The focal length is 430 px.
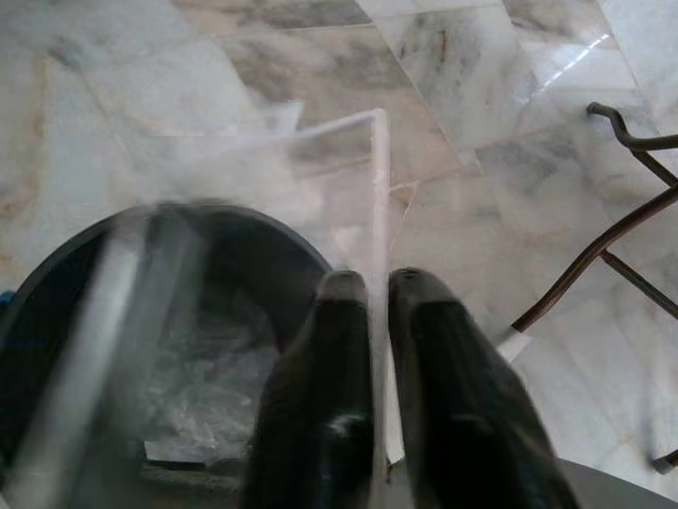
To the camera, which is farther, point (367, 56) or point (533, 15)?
point (533, 15)

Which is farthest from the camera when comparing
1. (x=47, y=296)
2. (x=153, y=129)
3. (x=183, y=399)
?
(x=153, y=129)

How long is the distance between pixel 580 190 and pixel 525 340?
0.37m

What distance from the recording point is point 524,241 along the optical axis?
0.84 m

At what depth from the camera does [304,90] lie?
0.76 meters

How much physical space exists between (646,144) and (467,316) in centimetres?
86.0

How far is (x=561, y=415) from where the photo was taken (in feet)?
2.52

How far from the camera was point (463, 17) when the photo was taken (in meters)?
0.91

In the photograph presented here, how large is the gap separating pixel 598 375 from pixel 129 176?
0.90 meters

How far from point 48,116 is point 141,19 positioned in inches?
8.56

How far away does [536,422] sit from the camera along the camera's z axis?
0.07m

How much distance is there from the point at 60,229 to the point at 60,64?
0.832 ft

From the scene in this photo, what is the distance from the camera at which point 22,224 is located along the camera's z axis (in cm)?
57.6

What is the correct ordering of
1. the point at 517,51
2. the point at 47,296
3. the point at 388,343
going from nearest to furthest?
the point at 388,343 → the point at 47,296 → the point at 517,51

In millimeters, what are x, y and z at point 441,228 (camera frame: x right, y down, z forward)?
(179, -40, 777)

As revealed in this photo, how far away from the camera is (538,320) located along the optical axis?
2.633ft

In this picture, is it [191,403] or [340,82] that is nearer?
[191,403]

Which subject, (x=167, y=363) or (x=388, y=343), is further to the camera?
(x=167, y=363)

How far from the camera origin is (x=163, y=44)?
0.69 meters

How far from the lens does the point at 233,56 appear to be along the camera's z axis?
0.73 metres

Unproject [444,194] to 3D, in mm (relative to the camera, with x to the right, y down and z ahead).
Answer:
(190, -104, 798)

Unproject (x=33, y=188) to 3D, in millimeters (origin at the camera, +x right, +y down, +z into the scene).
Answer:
(-424, -85, 590)

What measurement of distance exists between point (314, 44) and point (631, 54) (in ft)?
2.79
